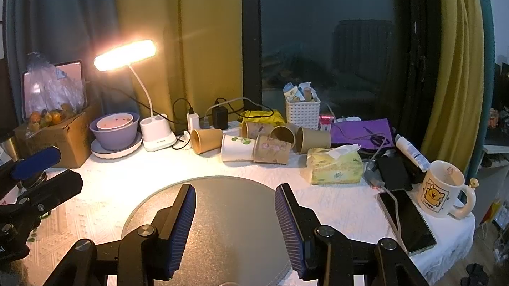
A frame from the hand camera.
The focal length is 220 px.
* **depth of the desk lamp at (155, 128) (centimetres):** 65
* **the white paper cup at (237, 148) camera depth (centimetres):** 53
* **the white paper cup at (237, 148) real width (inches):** 3
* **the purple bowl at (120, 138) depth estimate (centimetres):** 57
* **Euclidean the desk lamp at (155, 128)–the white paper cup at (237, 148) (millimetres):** 279
